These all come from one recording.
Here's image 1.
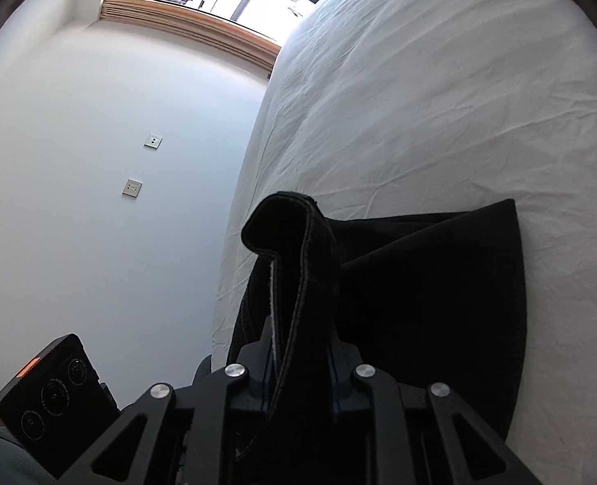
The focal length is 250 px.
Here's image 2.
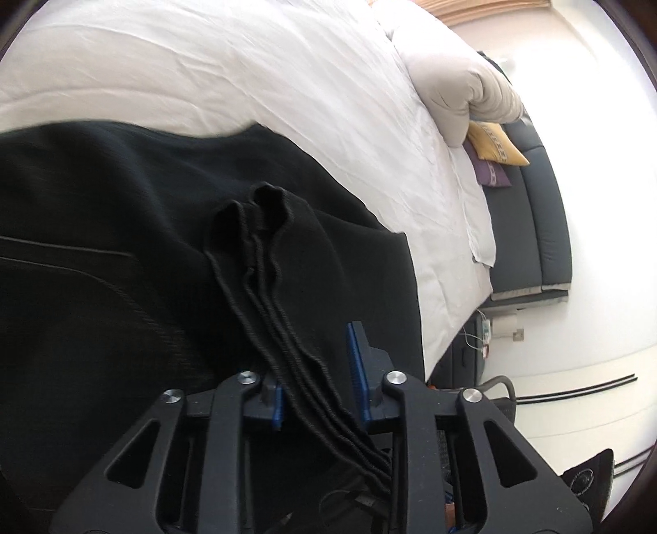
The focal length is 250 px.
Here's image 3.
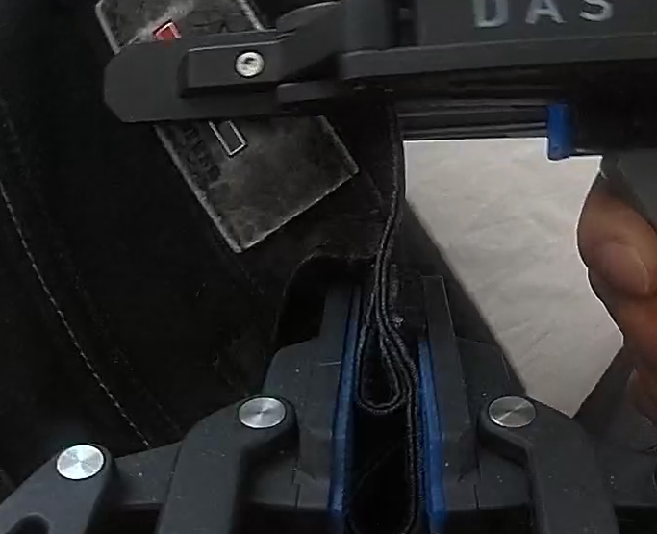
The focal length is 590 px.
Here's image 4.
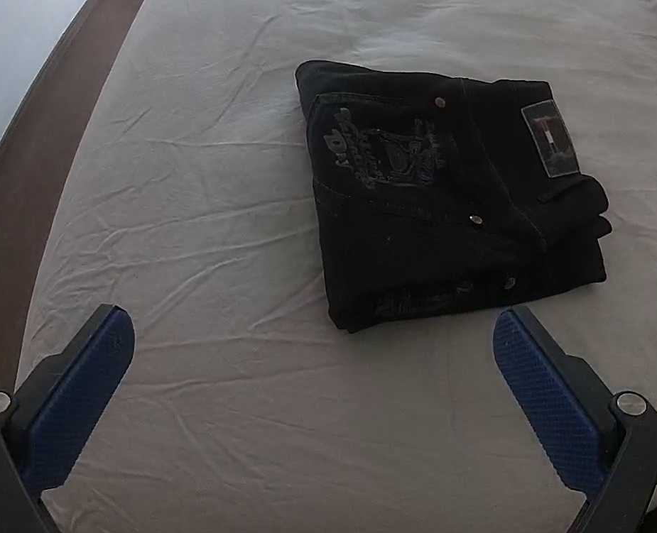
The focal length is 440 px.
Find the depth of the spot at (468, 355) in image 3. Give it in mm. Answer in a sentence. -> The photo places the spot at (468, 355) in image 3 at a depth of 95 mm.
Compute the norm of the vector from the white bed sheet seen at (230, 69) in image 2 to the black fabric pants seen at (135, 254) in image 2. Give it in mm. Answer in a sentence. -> As the crow flies, the white bed sheet seen at (230, 69) in image 2 to the black fabric pants seen at (135, 254) in image 2 is 191 mm.
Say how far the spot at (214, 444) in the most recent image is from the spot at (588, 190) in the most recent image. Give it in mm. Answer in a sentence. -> The Euclidean distance from the spot at (214, 444) in the most recent image to the spot at (588, 190) in the most recent image measures 383 mm.
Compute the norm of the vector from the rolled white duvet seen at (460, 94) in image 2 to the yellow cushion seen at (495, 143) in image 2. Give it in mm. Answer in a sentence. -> As the crow flies, the rolled white duvet seen at (460, 94) in image 2 to the yellow cushion seen at (495, 143) in image 2 is 572 mm.
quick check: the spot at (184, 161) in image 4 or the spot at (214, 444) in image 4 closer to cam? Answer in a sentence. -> Measured from the camera, the closer of the spot at (184, 161) in image 4 and the spot at (214, 444) in image 4 is the spot at (214, 444) in image 4.
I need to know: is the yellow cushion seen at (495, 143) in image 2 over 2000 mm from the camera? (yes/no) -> No.
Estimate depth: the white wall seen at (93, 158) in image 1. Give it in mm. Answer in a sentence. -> From the look of it, the white wall seen at (93, 158) in image 1 is 1026 mm from the camera.
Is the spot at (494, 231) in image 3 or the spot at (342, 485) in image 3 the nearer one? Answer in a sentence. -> In the comparison between the spot at (494, 231) in image 3 and the spot at (342, 485) in image 3, the closer to the camera is the spot at (342, 485) in image 3.
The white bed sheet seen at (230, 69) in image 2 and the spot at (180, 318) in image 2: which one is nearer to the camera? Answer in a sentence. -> The nearer to the camera, of the white bed sheet seen at (230, 69) in image 2 and the spot at (180, 318) in image 2, is the spot at (180, 318) in image 2.
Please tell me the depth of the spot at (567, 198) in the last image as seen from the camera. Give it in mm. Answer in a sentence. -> From the look of it, the spot at (567, 198) in the last image is 354 mm from the camera.
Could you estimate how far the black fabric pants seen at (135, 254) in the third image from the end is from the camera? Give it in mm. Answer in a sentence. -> In camera coordinates, the black fabric pants seen at (135, 254) in the third image from the end has a depth of 101 mm.
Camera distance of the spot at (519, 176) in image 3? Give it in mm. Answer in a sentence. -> The spot at (519, 176) in image 3 has a depth from the camera of 304 mm.
